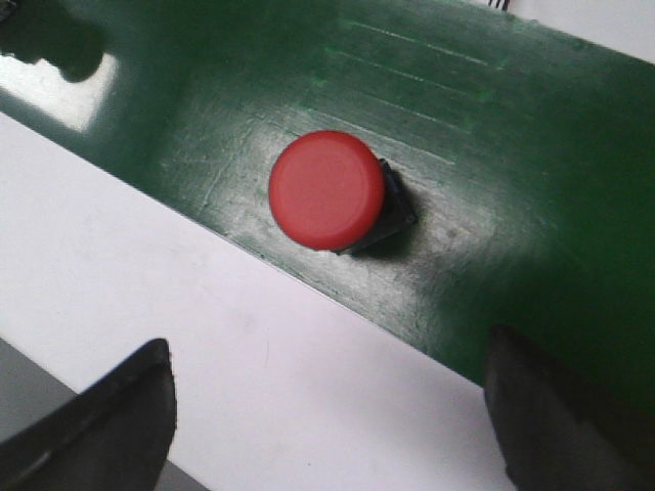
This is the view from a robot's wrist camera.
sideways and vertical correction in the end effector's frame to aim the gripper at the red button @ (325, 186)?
Left by 0.3 cm, up by 3.1 cm.
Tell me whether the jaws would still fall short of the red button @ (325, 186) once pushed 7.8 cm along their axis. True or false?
False.
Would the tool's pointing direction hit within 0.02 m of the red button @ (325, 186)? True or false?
False.
